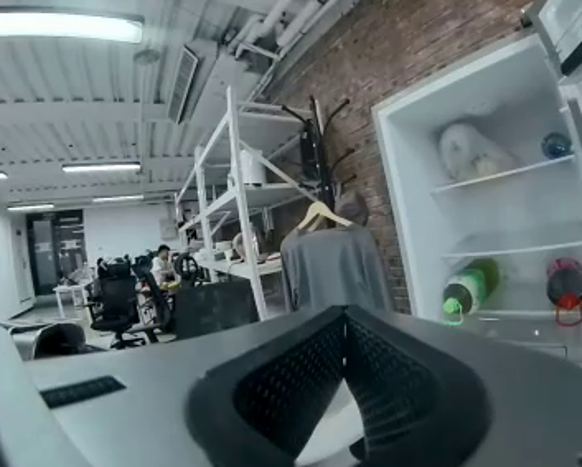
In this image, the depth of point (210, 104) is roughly 235 centimeters.
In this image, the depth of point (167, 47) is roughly 176 centimeters.
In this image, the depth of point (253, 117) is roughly 137 centimeters.
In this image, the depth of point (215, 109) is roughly 246 centimeters.
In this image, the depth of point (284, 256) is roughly 114 centimeters.
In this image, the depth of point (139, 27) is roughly 111 centimeters.
